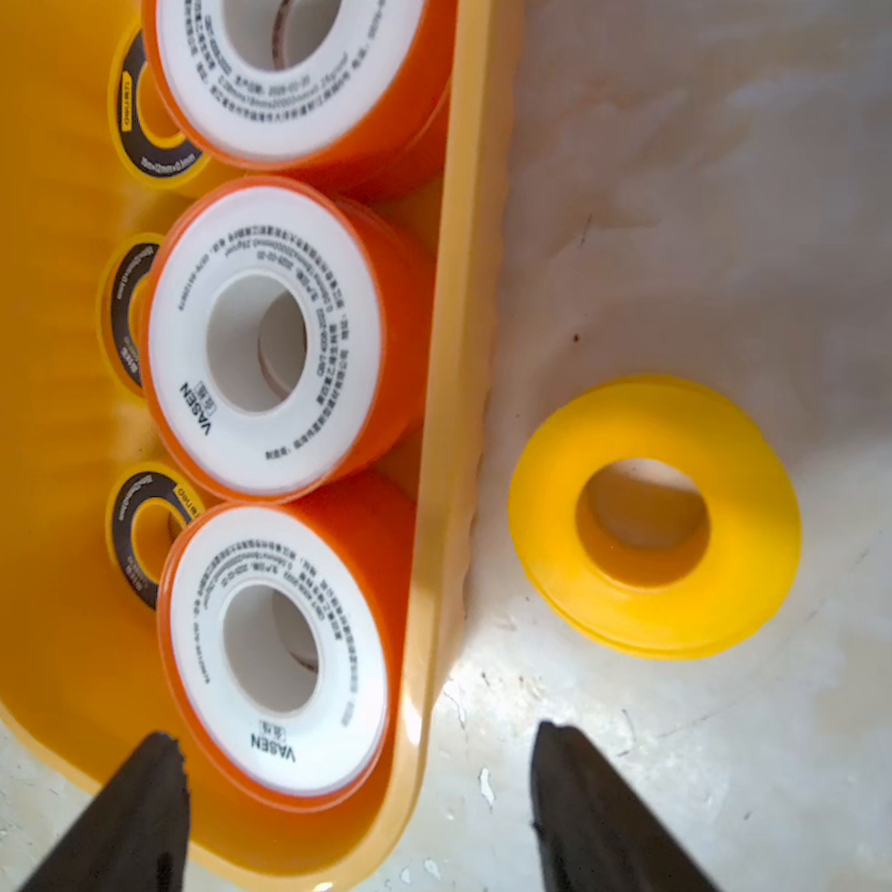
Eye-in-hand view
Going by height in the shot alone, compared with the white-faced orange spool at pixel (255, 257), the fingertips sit lower.
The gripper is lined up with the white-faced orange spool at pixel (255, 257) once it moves 2.7 cm left and 5.4 cm up.
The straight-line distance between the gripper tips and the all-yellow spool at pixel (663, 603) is 7.9 cm.
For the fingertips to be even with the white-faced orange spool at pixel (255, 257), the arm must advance 8.5 cm.
